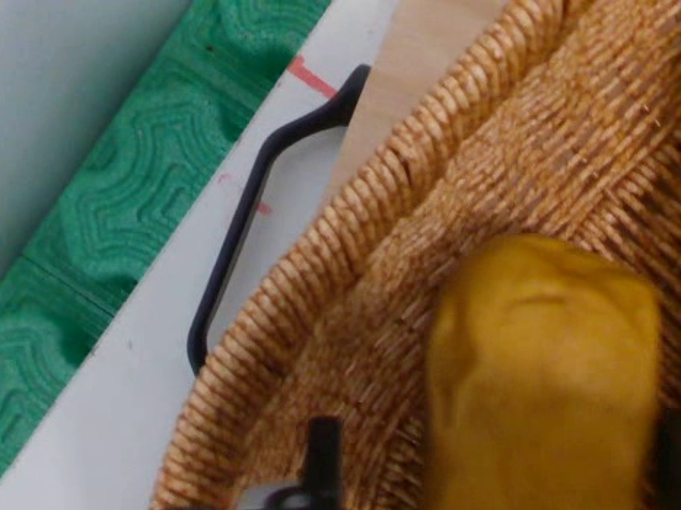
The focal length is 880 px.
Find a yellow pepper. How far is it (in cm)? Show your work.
Pixel: (540, 416)
Edges: (427, 405), (656, 419)
Size in the image = √((656 - 427)² + (419 - 405)²) = 229 px
Real size ≈ 4.8 cm
Depth = focal length × real size / size in the image = 880 × 4.8 / 229 = 18.4 cm
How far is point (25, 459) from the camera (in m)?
0.30
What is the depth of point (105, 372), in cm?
29.7
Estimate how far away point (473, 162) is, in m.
0.21
